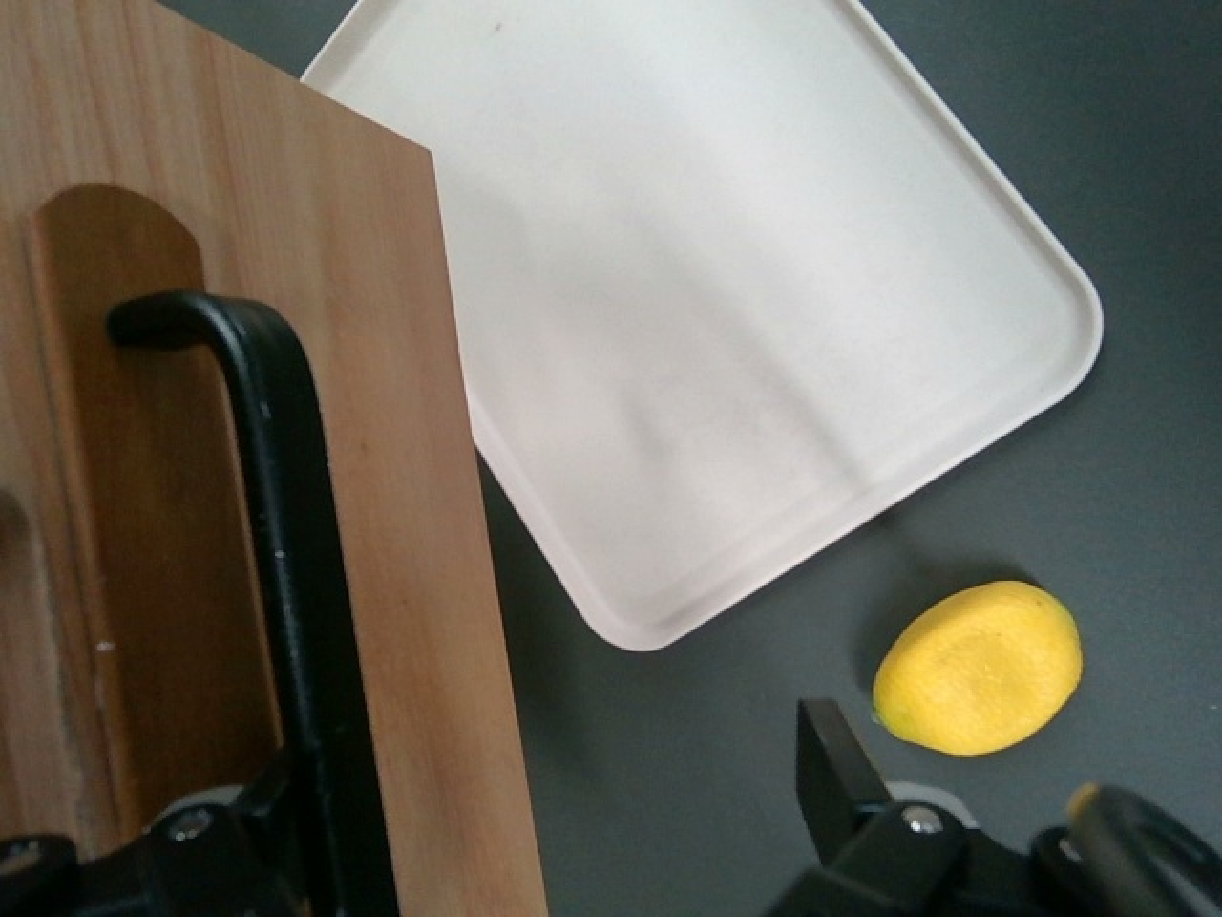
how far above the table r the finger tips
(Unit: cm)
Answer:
21.3 centimeters.
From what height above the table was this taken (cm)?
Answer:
34.8 centimeters.
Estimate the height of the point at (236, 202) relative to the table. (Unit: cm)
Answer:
22.5 centimeters.
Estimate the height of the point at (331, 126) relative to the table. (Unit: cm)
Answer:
18.9 centimeters.
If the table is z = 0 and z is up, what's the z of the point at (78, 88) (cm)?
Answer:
25.4 centimeters.
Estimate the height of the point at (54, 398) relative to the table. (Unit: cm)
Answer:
27.0 centimeters.
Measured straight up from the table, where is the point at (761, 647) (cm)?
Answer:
0.0 centimeters.
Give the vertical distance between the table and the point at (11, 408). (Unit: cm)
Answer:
27.1 centimeters.
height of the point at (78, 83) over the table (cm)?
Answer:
25.4 centimeters.
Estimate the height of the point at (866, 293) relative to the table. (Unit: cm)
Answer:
0.0 centimeters.
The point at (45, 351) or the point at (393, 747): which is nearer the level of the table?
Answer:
The point at (393, 747).
